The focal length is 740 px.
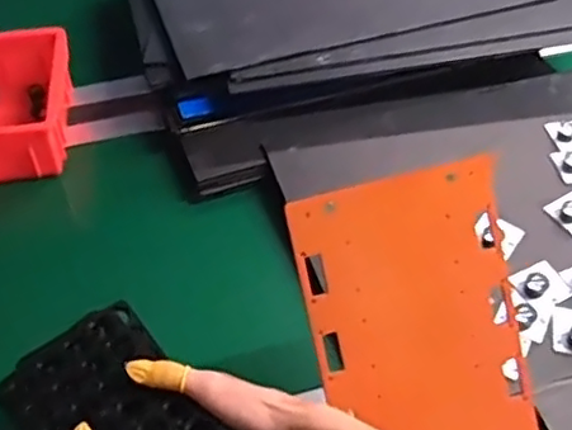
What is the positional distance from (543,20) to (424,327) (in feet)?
1.672

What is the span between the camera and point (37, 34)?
947mm

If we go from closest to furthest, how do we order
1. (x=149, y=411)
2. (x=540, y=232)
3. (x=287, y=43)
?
(x=149, y=411) < (x=540, y=232) < (x=287, y=43)

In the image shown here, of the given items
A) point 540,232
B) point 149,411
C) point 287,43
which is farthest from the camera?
point 287,43

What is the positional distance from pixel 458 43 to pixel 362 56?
0.125m

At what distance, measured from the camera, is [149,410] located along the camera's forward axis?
1.747ft

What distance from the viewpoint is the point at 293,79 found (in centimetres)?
86.0

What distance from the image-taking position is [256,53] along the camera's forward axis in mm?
879

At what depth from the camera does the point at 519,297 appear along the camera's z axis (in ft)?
2.357

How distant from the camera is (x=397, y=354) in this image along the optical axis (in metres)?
0.575

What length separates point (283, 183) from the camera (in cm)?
82.9

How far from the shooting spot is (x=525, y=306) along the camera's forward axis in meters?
0.714

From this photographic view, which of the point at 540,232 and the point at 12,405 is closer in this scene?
the point at 12,405

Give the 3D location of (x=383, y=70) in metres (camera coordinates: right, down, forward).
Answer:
(0.119, -0.177, 0.900)

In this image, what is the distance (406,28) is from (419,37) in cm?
2.1

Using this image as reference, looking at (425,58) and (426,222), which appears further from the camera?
(425,58)

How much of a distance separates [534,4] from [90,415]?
0.730m

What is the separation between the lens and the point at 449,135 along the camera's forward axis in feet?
2.732

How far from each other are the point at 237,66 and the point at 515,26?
35.1 centimetres

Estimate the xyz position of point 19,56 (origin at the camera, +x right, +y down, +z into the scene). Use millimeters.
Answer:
(-352, -210, 955)

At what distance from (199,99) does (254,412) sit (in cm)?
44.4

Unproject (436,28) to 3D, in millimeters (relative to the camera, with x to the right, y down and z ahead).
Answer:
(192, -238, 936)

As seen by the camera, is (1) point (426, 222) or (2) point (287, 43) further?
(2) point (287, 43)
